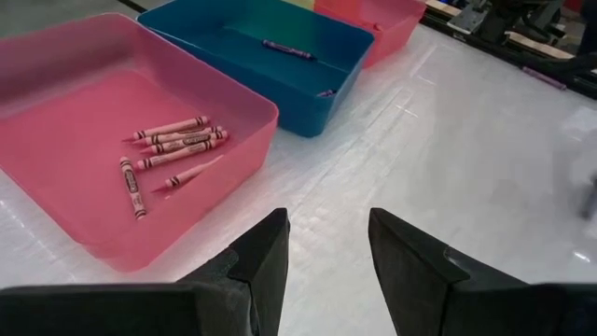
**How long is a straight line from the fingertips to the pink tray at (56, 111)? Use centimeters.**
35.4

